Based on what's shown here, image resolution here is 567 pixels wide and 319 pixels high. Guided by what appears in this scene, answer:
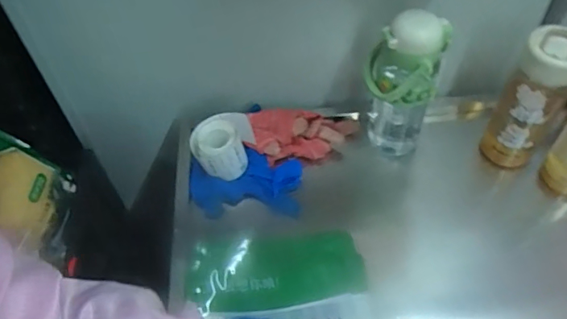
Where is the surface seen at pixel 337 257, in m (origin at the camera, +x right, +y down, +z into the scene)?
(0.069, 0.124, 0.626)

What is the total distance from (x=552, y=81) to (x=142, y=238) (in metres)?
0.751

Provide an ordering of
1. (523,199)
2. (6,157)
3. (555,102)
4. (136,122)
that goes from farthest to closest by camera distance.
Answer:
(136,122) > (523,199) > (6,157) > (555,102)

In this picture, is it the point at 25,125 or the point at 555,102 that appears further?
the point at 25,125

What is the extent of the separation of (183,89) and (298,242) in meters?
0.371

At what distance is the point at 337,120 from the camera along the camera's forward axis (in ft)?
2.508

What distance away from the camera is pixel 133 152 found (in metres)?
0.942

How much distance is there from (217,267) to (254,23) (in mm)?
336

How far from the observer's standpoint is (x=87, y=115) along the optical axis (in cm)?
86.8

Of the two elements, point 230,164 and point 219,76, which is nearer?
point 230,164

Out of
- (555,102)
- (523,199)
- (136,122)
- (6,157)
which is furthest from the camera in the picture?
(136,122)

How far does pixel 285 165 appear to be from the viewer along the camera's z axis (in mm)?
713

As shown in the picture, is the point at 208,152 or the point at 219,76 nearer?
the point at 208,152

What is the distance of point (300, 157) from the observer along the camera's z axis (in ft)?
2.417

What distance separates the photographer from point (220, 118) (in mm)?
697

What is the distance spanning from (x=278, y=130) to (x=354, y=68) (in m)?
0.165

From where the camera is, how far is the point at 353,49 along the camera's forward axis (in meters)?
0.748

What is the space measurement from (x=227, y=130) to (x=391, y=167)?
0.259 metres

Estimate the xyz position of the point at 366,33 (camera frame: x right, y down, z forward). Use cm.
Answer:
(11.8, -18.1, 71.0)

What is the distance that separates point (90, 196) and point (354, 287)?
0.439m

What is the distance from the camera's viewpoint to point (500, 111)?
0.671 metres

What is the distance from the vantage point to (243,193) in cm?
70.3

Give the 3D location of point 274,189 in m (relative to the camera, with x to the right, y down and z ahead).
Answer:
(-0.013, 0.042, 0.694)
